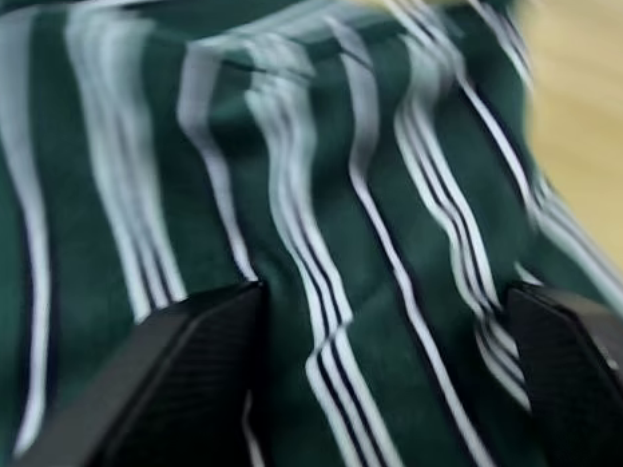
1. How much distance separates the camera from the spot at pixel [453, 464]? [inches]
It's 3.0in away.
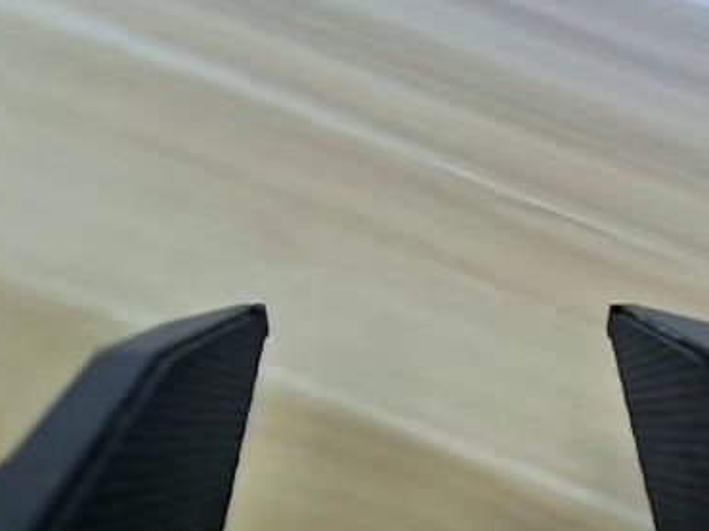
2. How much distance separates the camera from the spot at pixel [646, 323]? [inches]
It's 3.3in away.
